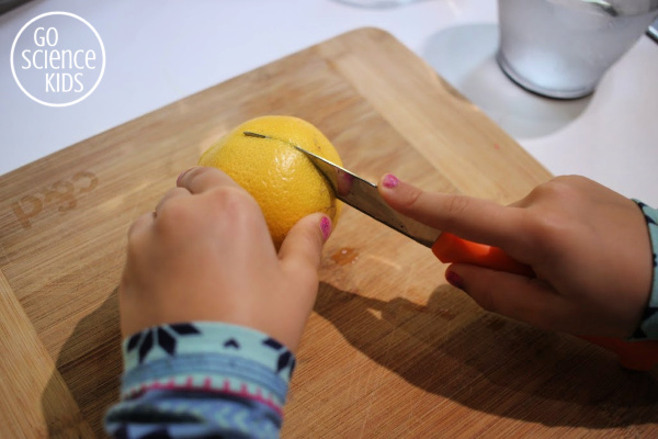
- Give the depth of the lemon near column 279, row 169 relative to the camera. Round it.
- 13 inches.
